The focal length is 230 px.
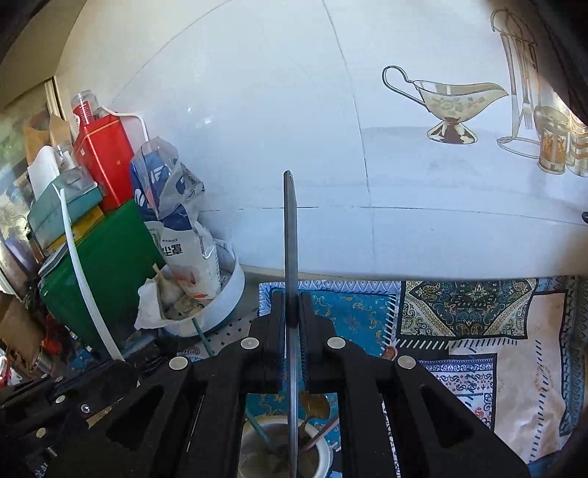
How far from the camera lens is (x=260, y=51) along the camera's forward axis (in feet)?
0.574

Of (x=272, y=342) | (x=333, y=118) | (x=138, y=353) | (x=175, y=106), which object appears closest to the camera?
(x=272, y=342)

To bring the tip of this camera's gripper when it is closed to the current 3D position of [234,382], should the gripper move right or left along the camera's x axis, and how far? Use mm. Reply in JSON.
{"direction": "left", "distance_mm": 17}

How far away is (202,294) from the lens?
0.299 m

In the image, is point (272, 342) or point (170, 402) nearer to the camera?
point (170, 402)

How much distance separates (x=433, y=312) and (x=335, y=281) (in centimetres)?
16.6

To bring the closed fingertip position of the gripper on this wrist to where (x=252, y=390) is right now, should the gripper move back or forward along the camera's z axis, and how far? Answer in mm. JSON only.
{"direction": "back", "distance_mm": 64}

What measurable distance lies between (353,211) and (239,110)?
0.185 meters

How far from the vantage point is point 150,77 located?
0.231 m

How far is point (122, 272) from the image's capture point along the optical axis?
34.4cm

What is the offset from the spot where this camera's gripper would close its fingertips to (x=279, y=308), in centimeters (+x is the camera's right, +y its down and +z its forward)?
(-0.5, -0.7, -3.1)

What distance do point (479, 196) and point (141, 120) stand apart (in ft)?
1.650

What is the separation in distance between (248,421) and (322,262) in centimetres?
24.4

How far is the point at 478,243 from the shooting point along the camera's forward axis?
208mm

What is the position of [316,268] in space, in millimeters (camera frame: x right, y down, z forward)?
(46, 41, 358)

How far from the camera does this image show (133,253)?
365 millimetres

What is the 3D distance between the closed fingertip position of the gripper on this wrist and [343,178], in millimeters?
170

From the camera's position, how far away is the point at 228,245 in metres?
0.364

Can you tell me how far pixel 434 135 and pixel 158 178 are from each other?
0.294 m

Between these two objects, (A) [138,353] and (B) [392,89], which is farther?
(A) [138,353]

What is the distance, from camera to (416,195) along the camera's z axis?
0.216 metres

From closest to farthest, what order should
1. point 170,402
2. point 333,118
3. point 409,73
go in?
point 170,402 → point 409,73 → point 333,118

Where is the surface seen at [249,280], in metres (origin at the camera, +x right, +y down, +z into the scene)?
(-0.073, 0.071, 0.425)

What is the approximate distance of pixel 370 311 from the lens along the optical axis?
0.329m

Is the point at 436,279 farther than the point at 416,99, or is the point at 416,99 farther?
the point at 436,279

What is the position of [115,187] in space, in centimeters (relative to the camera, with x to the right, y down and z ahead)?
(-33.1, -10.6, 33.4)

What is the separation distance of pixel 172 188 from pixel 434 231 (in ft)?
1.033
